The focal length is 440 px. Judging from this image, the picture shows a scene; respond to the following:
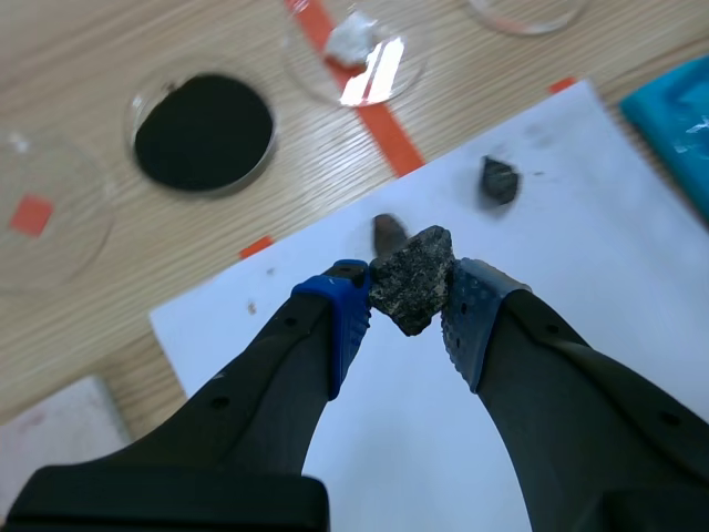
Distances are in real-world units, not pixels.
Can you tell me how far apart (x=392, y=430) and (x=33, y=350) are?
0.641ft

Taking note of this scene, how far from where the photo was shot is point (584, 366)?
0.078 metres

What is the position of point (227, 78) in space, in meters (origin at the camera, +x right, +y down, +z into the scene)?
(-0.079, -0.118, 0.262)

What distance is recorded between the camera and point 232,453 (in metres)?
0.062

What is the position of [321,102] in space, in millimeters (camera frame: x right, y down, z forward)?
(-22, -105, 266)

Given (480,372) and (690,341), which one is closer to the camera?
(480,372)

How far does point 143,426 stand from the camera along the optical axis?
0.226 m

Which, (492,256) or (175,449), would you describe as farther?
(492,256)

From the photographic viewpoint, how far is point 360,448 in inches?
8.94

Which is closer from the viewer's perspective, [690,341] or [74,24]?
[690,341]

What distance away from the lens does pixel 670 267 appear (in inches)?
9.93

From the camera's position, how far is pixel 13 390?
0.225 m

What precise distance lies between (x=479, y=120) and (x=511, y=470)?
203mm

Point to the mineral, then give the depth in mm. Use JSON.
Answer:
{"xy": [412, 277], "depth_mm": 124}

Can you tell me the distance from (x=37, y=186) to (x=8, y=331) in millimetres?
83

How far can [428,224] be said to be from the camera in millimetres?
253

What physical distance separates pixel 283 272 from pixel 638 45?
0.276 metres

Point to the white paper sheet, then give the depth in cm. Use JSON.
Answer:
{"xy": [366, 464], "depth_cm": 22.6}

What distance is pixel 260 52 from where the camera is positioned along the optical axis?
27.1cm
